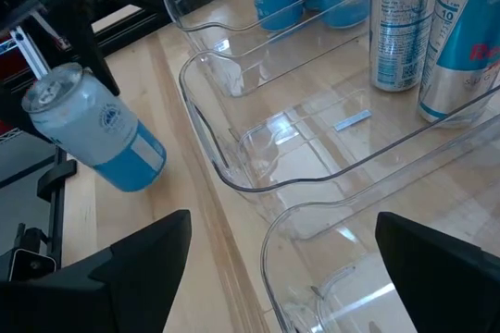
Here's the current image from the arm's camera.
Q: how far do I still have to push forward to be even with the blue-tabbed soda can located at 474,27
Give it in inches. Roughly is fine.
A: Roughly 5 inches.
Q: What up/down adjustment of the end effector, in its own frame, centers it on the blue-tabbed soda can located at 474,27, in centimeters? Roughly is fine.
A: It's 7 centimeters up.
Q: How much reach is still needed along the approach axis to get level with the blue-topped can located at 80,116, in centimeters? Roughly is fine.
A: 14 centimeters along the approach axis.
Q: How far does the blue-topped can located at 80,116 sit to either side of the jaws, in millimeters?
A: About 152 millimeters to the left.
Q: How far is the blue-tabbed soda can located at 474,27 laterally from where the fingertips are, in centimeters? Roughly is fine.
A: Should be 13 centimeters to the right.
